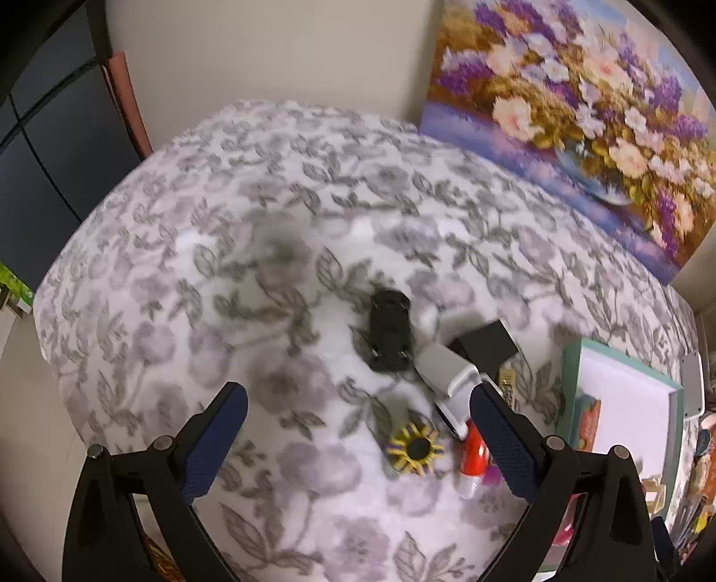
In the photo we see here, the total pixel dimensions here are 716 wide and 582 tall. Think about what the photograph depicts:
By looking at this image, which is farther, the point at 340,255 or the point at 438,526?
the point at 340,255

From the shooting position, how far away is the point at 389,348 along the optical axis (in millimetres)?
205

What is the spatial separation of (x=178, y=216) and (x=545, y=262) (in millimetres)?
482

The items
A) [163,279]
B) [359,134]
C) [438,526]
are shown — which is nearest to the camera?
[438,526]

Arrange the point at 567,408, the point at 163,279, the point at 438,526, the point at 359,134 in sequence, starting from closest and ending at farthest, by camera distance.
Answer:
the point at 438,526 < the point at 567,408 < the point at 163,279 < the point at 359,134

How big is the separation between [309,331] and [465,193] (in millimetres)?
271

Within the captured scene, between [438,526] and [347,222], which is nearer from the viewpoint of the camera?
[438,526]

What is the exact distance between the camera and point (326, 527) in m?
0.161

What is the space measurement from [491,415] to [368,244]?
0.727ft

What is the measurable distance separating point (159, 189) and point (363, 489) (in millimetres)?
502

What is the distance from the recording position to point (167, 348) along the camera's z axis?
223mm

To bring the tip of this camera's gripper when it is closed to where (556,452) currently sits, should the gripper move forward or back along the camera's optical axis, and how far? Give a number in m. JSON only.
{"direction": "back", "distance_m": 0.073}

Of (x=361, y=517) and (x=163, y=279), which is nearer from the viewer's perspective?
(x=361, y=517)

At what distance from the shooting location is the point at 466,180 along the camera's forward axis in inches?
13.43

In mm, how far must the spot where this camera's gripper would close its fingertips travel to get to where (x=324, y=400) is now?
93

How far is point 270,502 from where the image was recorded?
0.169 meters

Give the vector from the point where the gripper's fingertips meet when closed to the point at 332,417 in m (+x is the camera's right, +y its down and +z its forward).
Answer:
(-0.019, 0.051, 0.073)

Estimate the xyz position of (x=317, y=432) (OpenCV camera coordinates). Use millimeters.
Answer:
(-31, 97, 198)

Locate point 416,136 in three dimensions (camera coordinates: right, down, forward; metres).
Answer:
(0.102, -0.292, 0.395)

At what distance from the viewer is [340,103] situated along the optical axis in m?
0.451

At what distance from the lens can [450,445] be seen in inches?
7.60

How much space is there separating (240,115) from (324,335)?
548 millimetres

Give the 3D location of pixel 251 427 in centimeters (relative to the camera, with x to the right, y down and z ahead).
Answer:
(-8.6, 9.7, 19.7)

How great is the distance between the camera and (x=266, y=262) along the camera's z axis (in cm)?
26.8

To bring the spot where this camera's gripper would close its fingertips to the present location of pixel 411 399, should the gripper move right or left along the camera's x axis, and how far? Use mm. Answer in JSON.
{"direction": "right", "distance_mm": 45}

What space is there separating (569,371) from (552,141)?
0.342 metres

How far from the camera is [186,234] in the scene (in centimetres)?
28.8
